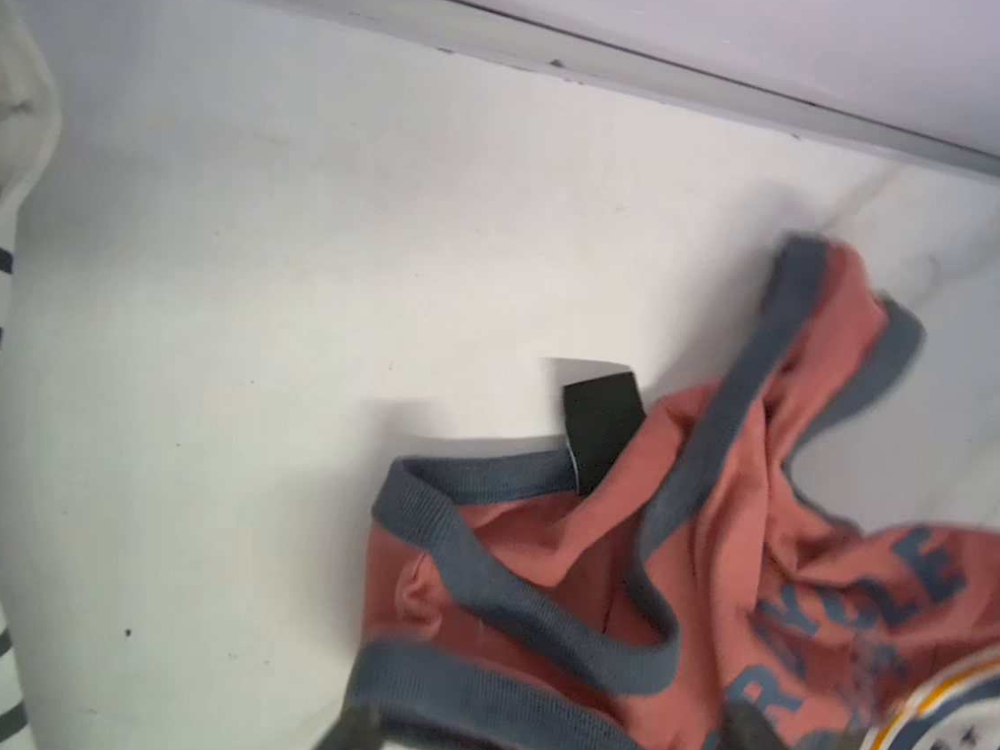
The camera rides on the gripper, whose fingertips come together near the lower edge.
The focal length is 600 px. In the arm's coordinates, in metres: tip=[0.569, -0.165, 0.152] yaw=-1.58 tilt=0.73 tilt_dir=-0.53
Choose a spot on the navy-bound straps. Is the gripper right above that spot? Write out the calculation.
Navy-bound straps: at (532, 602)
Going straight down, the gripper lands at: (438, 625)
Gap right in the picture ≈ 0.029 m
Gap up in the picture ≈ 0.005 m
Picture right, in the arm's axes = (cos(yaw), sin(yaw)) = (cos(-1.58), sin(-1.58)) = (-0.009, -1.000)
Picture up, in the arm's axes = (-sin(yaw), cos(yaw)) = (1.000, -0.009)
Move = gap right * picture right + gap up * picture up = 0.029 * (-0.009, -1.000) + 0.005 * (1.000, -0.009) = (0.005, -0.029) m
New position = tip + move = (0.569, -0.165) + (0.005, -0.029) = (0.574, -0.194) m
Length of the move = sqrt(0.005^2 + (-0.029)^2) = 0.029 m
Lined up (within 0.02 m)? 0.029 >= 0.02, so no
